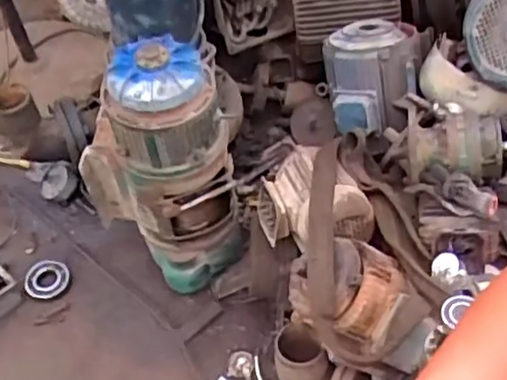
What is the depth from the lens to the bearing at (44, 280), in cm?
154.6
